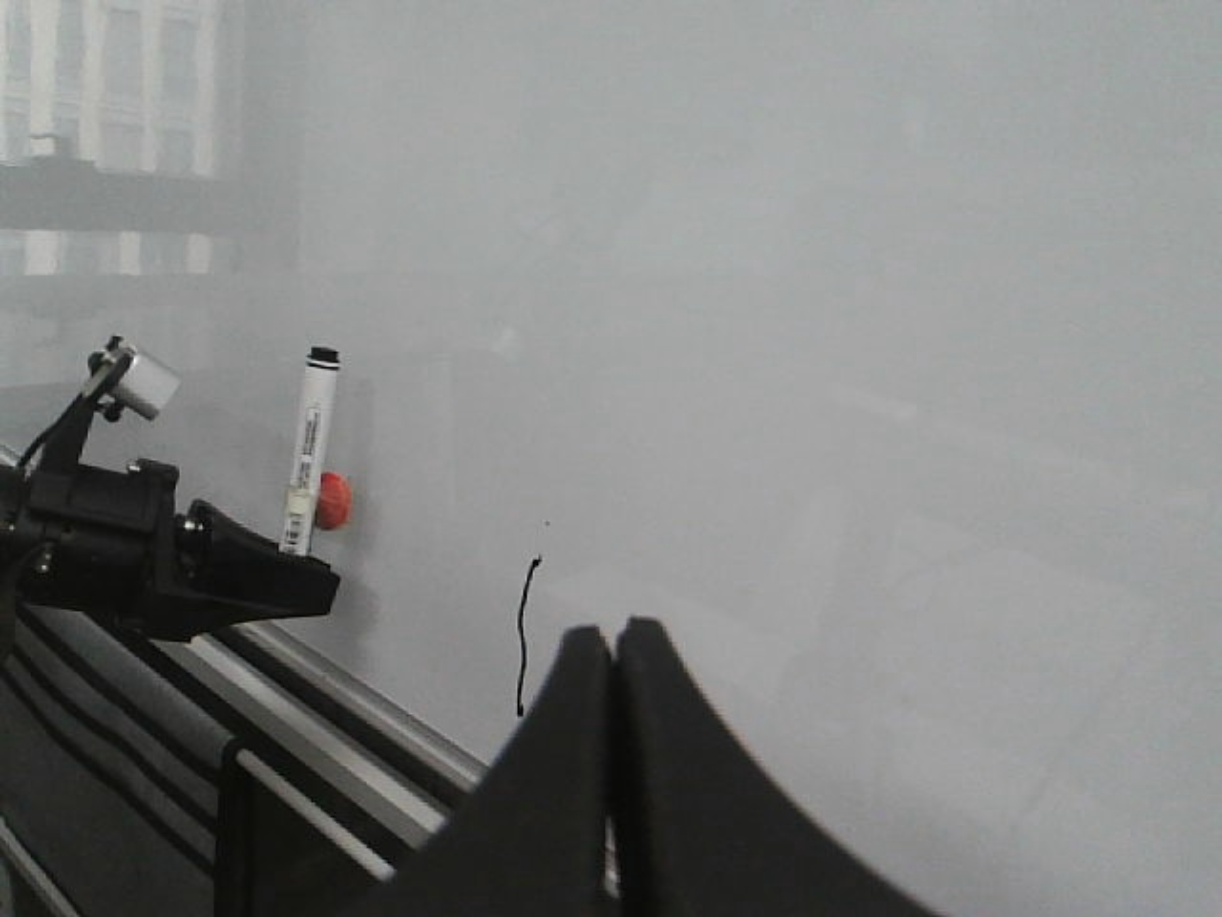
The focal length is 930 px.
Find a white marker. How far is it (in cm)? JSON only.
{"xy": [319, 377], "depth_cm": 45.5}
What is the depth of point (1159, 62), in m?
0.252
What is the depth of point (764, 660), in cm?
36.3
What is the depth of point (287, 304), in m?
0.520
